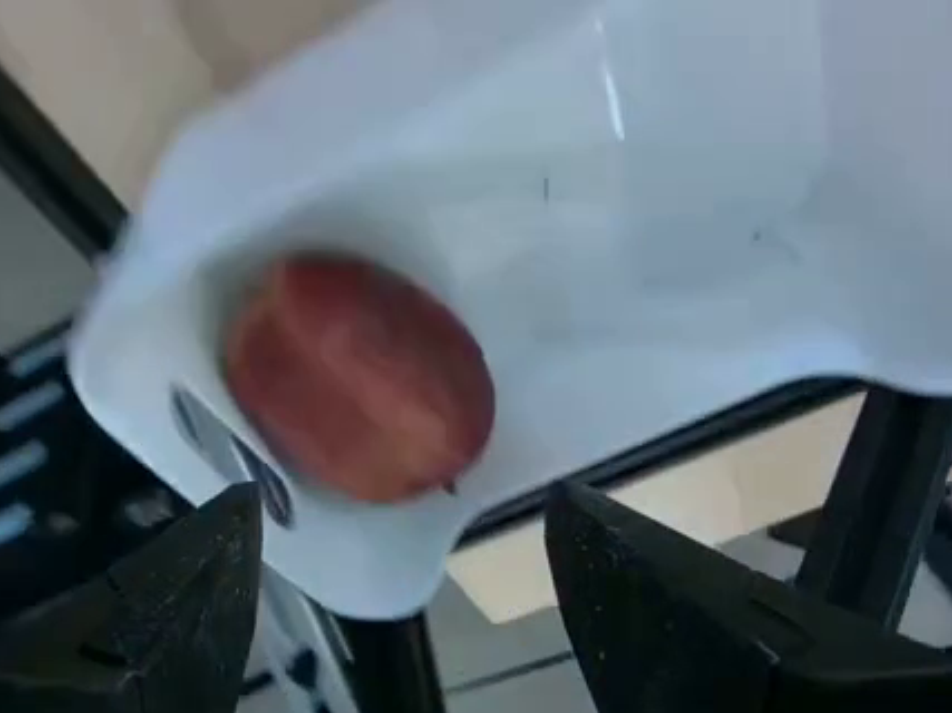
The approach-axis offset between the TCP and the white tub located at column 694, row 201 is 0.141 metres.
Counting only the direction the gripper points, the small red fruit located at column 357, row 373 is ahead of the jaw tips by 0.101 metres.
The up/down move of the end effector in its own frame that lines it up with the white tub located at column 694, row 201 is 0.034 metres up.
